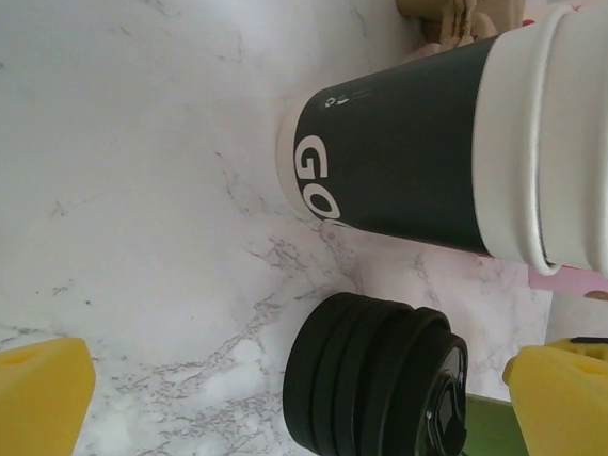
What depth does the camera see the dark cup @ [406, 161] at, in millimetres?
141
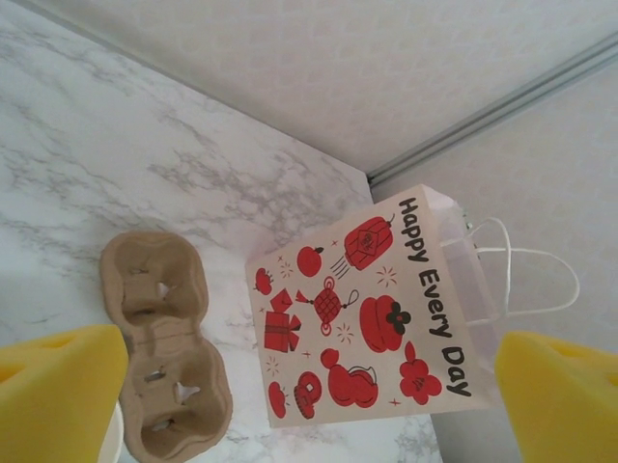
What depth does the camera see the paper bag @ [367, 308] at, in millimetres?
390
